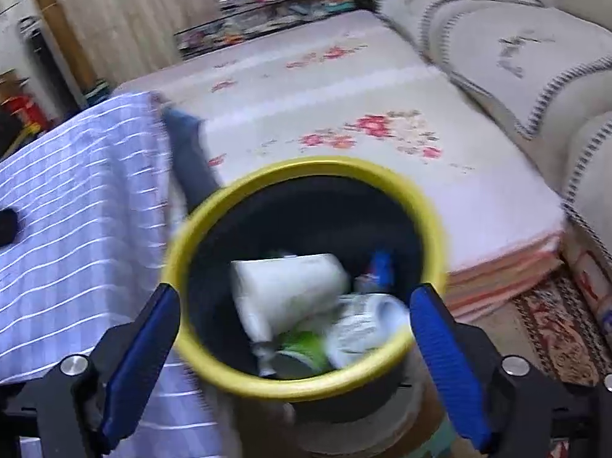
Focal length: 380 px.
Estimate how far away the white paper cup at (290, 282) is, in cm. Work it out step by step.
True size ≈ 6.4 cm
Edge pixels: (288, 256), (294, 326)
Apparent size = √((294 - 288)² + (326 - 256)²) = 70 px
Distance from the camera = focal length · true size / apparent size = 380 · 6.4 / 70 = 34.7 cm
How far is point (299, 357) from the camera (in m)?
0.308
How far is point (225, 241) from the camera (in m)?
0.362
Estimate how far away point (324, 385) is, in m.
0.202
